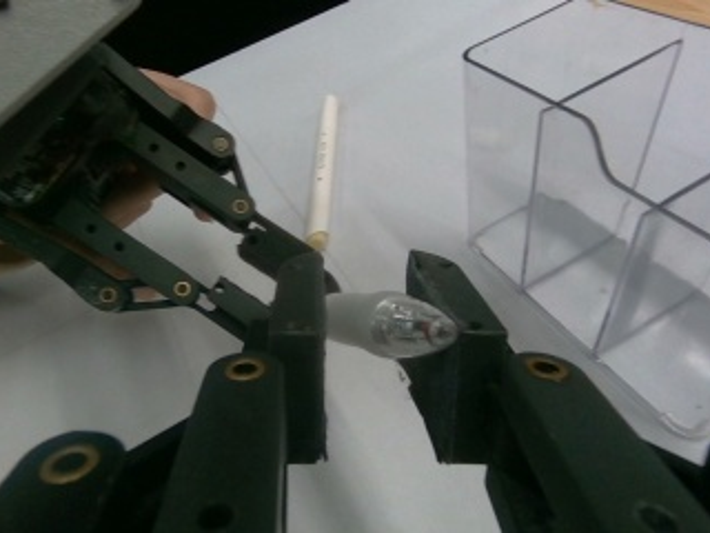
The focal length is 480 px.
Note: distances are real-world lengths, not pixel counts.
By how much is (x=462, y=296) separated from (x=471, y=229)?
162 millimetres

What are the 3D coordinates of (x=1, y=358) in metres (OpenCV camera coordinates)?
(-0.200, 0.052, 0.258)

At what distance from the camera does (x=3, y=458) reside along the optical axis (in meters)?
0.217

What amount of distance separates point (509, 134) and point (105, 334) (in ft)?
0.738

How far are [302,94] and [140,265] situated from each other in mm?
276

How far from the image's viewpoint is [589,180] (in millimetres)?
152

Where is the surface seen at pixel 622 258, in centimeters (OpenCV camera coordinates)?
(8.4, -0.2, 15.8)

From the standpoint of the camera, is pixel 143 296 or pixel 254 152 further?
pixel 254 152

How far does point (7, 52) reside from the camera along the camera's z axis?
0.107 m

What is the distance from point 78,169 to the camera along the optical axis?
0.482 feet

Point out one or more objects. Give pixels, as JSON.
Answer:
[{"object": "clear divided box", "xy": [633, 212]}]

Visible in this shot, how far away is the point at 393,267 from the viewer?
251mm

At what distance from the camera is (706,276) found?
0.433 feet

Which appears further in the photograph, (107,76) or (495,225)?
(495,225)

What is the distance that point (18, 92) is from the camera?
11.3cm

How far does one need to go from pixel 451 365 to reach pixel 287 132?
0.998 ft

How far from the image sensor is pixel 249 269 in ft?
0.884

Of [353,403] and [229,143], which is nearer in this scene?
[229,143]
